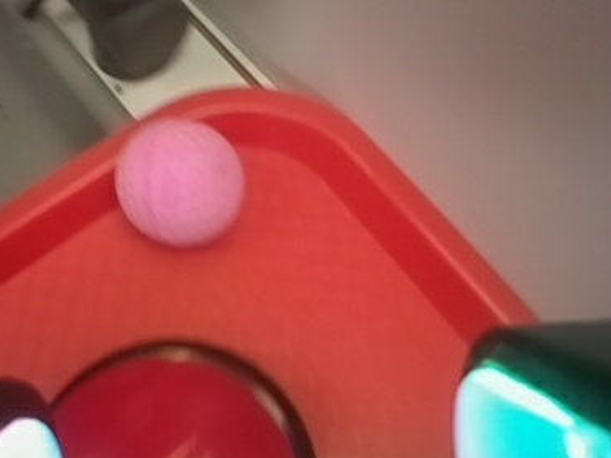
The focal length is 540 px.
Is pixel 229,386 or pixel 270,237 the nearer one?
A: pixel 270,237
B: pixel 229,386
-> B
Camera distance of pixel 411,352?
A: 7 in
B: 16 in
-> A
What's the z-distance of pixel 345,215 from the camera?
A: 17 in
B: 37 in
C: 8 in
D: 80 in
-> C
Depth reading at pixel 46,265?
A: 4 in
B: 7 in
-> B
